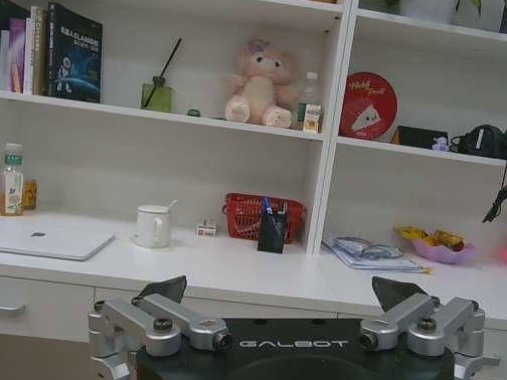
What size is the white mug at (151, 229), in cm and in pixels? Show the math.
True span ≈ 10.7 cm
Opposite edges: (151, 205), (151, 247)
Span in the image = 247 - 205 = 42 px
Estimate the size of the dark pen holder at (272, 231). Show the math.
True span ≈ 10.5 cm
Opposite edges: (269, 251), (275, 214)
Span in the image = sqrt((275 - 269)^2 + (251 - 214)^2) = 37 px
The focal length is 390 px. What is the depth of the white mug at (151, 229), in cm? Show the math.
Depth = focal length * true span / span in the image = 390 * 10.7 / 42 = 99.4 cm
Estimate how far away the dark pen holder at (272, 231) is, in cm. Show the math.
Depth = focal length * true span / span in the image = 390 * 10.5 / 37 = 110.7 cm
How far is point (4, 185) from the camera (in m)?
1.088
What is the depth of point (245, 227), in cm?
120.1
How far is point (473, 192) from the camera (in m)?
1.389
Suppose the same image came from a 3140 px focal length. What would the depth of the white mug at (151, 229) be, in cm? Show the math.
Depth = focal length * true span / span in the image = 3140 * 10.7 / 42 = 800.0 cm
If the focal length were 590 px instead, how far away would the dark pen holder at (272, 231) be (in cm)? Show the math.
Depth = focal length * true span / span in the image = 590 * 10.5 / 37 = 167.4 cm
